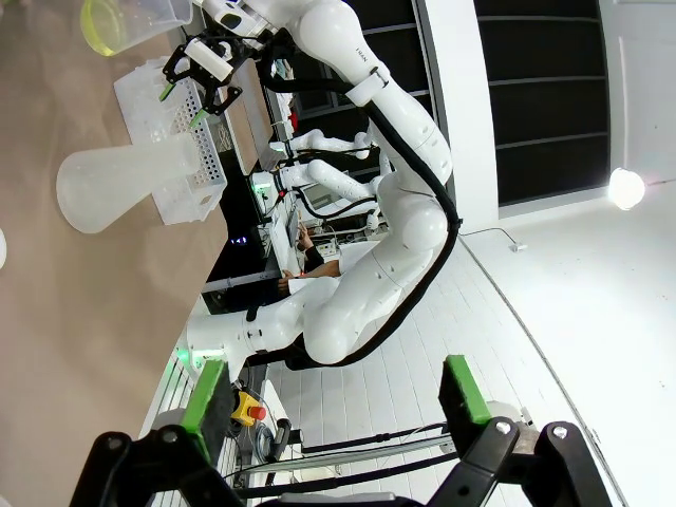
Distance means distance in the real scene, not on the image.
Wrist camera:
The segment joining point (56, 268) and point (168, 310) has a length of 25.1 centimetres.
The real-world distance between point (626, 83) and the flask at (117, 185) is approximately 627.8 centimetres.
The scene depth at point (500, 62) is 417.5 centimetres.
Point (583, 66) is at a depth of 416.3 centimetres.
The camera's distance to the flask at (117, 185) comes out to 36.4 centimetres.
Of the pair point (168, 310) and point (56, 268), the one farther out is point (168, 310).
